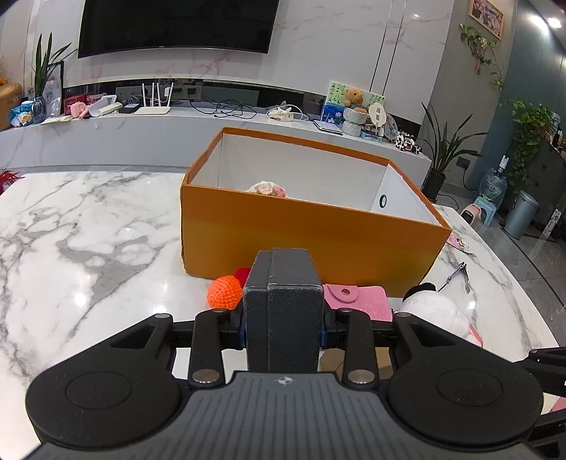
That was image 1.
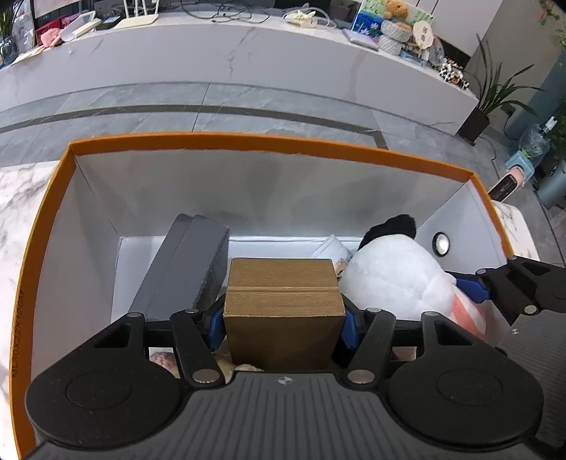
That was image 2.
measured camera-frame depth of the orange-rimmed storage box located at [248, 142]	5 inches
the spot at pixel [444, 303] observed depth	5 inches
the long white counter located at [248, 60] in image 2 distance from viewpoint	37 inches
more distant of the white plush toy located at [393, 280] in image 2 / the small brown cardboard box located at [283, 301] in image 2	the white plush toy
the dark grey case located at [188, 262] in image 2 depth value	5 inches
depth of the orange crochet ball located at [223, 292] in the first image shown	9 inches
